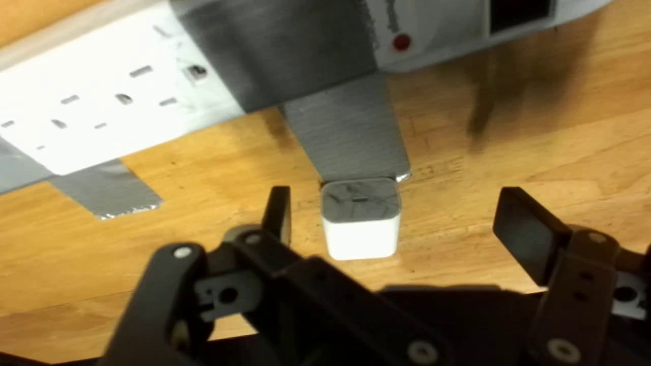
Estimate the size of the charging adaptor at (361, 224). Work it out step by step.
Actual size ≈ 4.5 cm
Opposite edges: (359, 180), (364, 258)
Size in the image = √((364 − 359)² + (258 − 180)²) = 78 px
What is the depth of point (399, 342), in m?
0.07
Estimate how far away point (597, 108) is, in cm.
17.2
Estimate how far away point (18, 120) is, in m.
0.13
